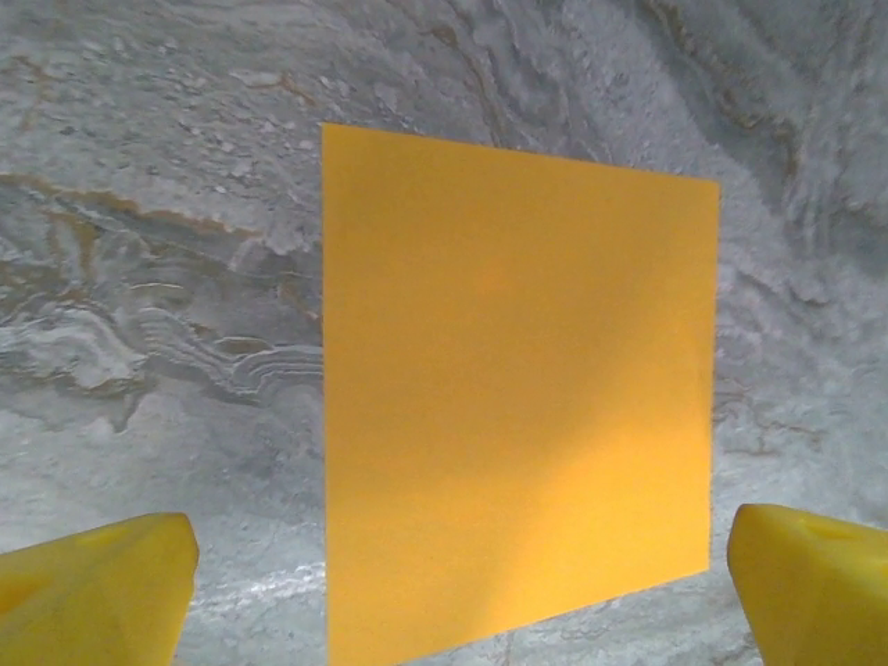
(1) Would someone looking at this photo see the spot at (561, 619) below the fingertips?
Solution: Yes.
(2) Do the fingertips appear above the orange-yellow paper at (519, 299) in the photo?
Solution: No.
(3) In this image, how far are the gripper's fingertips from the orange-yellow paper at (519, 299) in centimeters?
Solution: About 14 centimeters.
